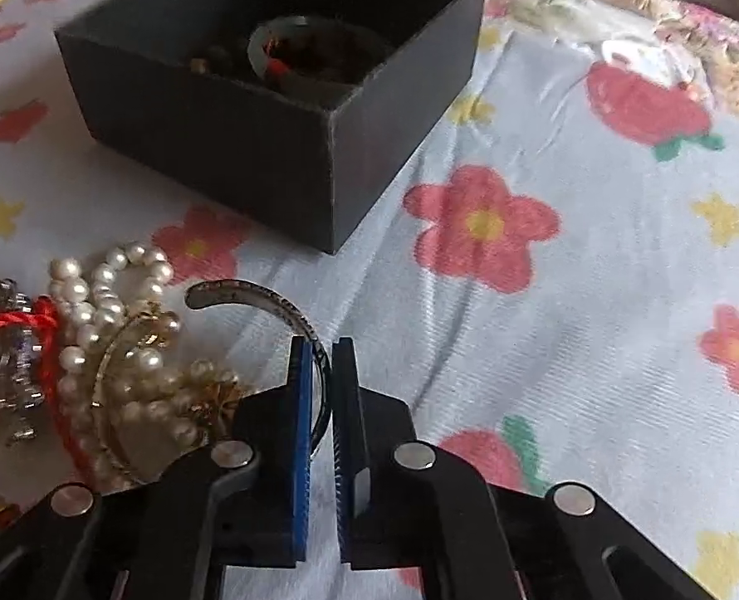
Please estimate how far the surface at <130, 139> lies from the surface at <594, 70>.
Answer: 23.3 cm.
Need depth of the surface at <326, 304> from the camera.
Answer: 15.6 cm.
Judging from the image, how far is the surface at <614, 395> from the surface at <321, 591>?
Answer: 9.8 cm.
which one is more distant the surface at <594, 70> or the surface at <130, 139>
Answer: The surface at <594, 70>.
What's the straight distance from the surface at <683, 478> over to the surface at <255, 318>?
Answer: 14.0 cm.
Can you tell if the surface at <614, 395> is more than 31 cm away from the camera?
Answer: No.
